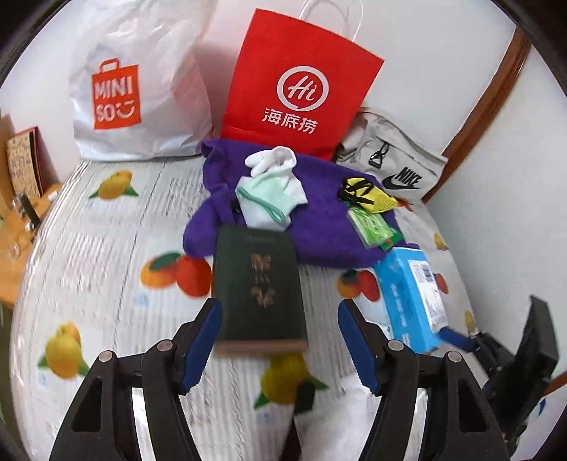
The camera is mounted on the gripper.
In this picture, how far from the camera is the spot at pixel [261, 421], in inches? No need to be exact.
Approximately 6in.
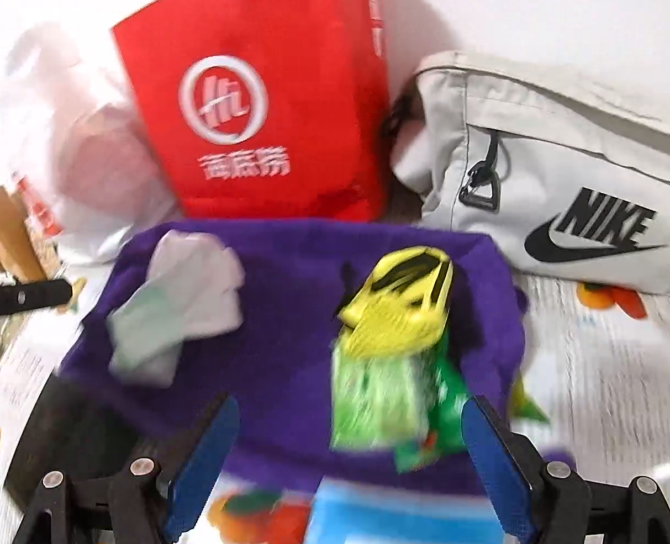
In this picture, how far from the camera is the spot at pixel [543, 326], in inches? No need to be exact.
Approximately 9in.
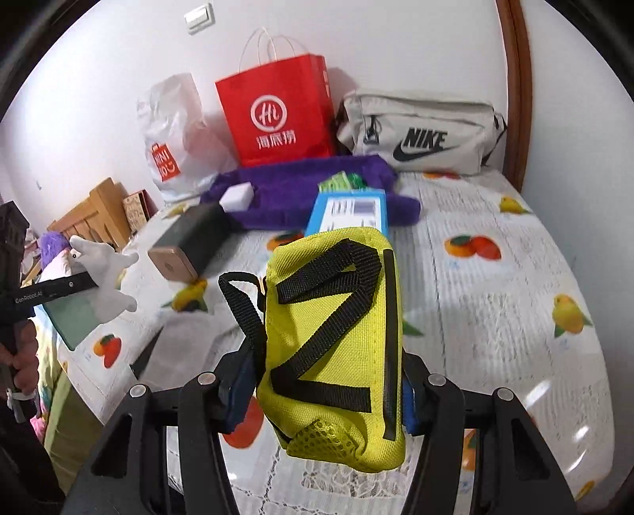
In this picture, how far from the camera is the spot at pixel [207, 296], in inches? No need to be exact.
Approximately 12in.
